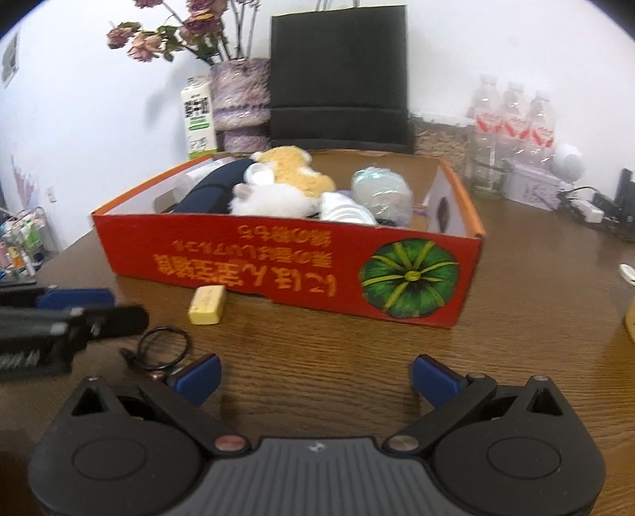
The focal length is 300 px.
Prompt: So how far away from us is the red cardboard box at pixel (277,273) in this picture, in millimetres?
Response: 194

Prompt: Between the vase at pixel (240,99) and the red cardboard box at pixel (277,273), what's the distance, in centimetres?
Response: 45.8

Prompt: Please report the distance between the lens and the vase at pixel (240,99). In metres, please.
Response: 0.466

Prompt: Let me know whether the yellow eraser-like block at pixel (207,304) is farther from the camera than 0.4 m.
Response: no

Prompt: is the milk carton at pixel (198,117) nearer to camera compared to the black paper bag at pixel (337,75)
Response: no

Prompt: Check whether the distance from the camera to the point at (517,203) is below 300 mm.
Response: no

